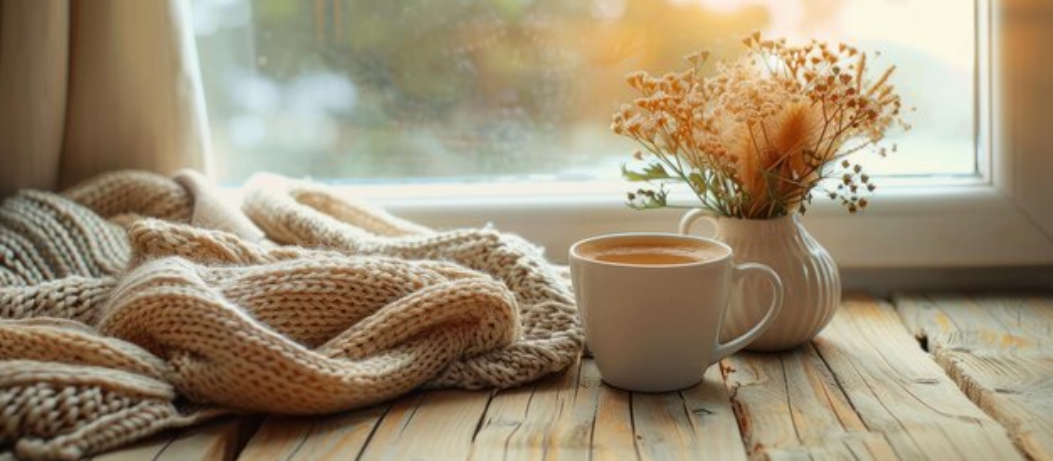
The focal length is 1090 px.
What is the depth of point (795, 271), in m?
0.879
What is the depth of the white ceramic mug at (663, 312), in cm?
78.2
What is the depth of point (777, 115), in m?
0.849
